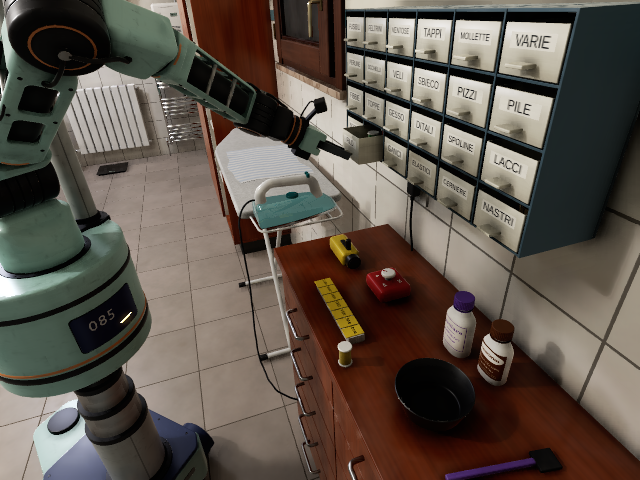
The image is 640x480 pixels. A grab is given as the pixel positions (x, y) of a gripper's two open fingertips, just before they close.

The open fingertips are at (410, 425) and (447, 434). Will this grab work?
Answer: No

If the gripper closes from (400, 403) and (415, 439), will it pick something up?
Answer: No

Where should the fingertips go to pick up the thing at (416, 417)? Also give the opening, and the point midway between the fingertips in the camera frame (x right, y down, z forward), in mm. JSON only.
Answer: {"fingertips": [[426, 413], [426, 445]], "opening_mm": 56, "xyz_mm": [169, 300, 637]}

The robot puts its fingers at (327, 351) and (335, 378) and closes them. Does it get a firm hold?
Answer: No

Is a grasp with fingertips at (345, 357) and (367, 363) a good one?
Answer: No

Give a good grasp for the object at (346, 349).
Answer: [[333, 357], [356, 357]]

